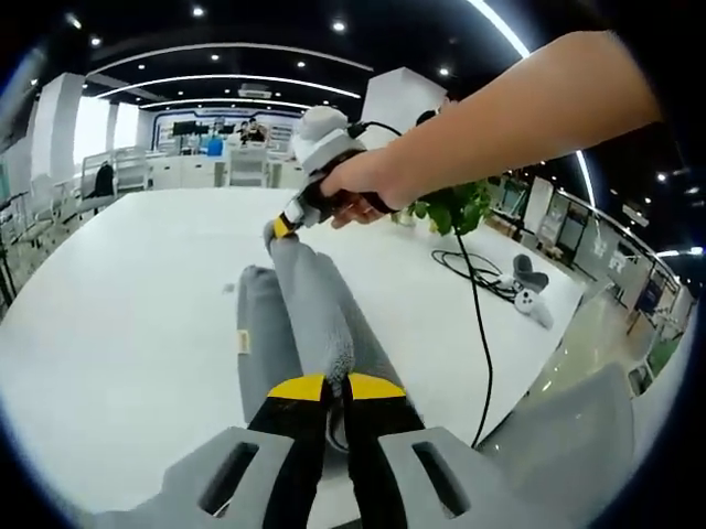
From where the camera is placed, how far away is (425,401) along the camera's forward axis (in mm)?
232

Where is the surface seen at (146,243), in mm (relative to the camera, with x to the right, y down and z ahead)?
(-465, -61, 399)

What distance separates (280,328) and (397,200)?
0.213 metres

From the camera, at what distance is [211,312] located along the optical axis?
0.948ft

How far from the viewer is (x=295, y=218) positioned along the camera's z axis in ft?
0.942

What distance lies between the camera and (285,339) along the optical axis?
0.912 feet

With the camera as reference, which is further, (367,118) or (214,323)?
(367,118)

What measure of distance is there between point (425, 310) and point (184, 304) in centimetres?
40.2

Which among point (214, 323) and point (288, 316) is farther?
point (288, 316)

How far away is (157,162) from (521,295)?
3.219 meters

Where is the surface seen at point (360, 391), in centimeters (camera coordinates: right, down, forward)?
(0.6, 5.1, 8.8)

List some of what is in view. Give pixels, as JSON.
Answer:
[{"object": "grey towel", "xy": [316, 320]}, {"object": "white worktop", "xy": [121, 298]}, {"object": "cable", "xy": [482, 332]}]

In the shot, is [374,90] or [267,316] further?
[374,90]

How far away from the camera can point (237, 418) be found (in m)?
0.173

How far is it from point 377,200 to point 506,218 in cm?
188.1

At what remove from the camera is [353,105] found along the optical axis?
200.68 inches

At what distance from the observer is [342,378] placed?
11.1 cm

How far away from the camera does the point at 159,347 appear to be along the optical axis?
0.206m
